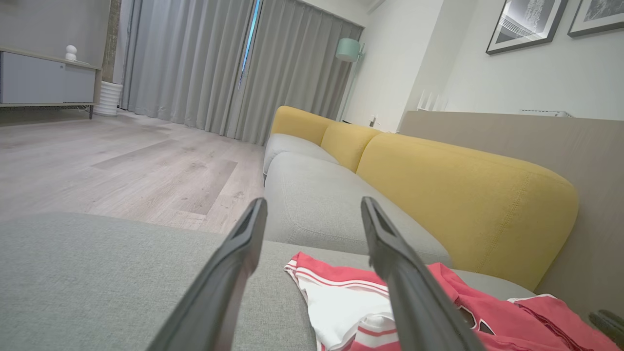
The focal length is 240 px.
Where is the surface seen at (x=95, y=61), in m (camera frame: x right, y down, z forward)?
(-2.276, -1.312, 2.394)

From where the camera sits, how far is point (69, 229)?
314 mm

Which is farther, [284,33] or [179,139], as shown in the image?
[284,33]

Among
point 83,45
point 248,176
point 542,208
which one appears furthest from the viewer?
point 83,45

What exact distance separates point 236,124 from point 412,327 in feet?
12.213

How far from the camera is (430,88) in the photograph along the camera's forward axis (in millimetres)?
1844

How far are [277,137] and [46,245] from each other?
7.073 ft

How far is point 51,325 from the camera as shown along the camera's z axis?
184 mm

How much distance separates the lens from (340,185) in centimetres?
102.5

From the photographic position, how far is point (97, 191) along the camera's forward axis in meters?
1.079

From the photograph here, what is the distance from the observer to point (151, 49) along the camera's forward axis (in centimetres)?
301.4

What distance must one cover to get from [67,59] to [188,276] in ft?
8.950

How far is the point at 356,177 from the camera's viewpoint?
1360mm

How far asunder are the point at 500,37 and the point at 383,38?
140.1 centimetres

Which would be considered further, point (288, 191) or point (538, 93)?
point (538, 93)

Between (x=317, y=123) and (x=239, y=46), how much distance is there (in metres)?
1.632

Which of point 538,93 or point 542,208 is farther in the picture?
point 538,93

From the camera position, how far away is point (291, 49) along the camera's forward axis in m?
3.336

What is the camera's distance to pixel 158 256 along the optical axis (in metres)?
0.304

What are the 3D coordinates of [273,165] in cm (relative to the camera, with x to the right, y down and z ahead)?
(-21.4, -11.1, 135.1)

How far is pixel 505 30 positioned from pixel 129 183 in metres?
2.382

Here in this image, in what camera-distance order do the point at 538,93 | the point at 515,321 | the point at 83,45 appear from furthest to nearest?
1. the point at 83,45
2. the point at 538,93
3. the point at 515,321

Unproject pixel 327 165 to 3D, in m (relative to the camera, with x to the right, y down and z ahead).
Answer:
(0.097, -0.120, 1.423)
